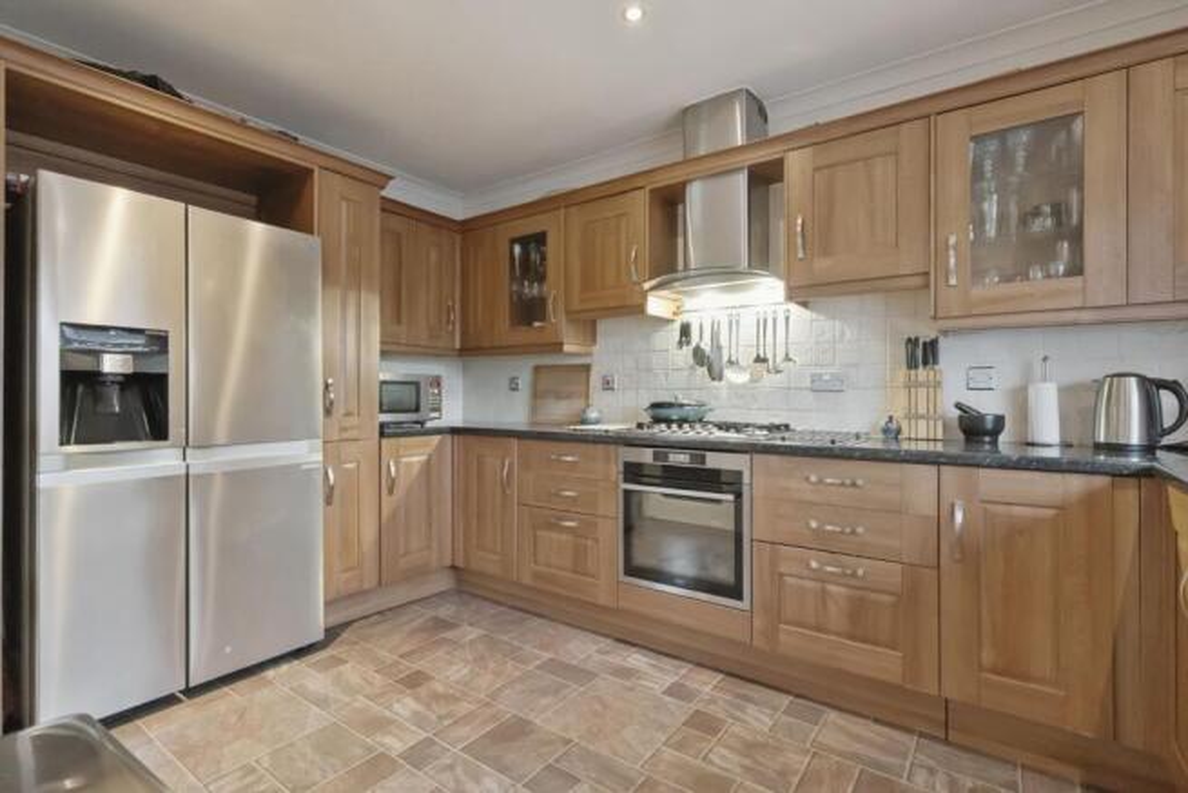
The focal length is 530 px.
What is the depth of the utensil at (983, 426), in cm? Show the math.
Edge pixels: (957, 422), (1005, 422)
Actual span ≈ 17.7 cm
Span in the image = 1005 - 957 = 48 px
Distance = focal length * actual span / span in the image = 530 * 17.7 / 48 = 195.4 cm
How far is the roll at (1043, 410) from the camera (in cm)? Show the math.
Edge pixels: (1043, 381), (1044, 446)
Actual span ≈ 23.5 cm
Span in the image = sqrt((1044 - 1043)^2 + (446 - 381)^2) = 65 px
Distance = focal length * actual span / span in the image = 530 * 23.5 / 65 = 191.6 cm
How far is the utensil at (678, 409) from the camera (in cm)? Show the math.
Edge pixels: (645, 410), (711, 410)
Actual span ≈ 31.8 cm
Span in the image = 711 - 645 = 66 px
Distance = focal length * actual span / span in the image = 530 * 31.8 / 66 = 255.4 cm
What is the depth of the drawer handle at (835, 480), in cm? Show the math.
Edge pixels: (805, 478), (863, 484)
Actual span ≈ 20.4 cm
Span in the image = sqrt((863 - 805)^2 + (484 - 478)^2) = 58 px
Distance = focal length * actual span / span in the image = 530 * 20.4 / 58 = 186.4 cm
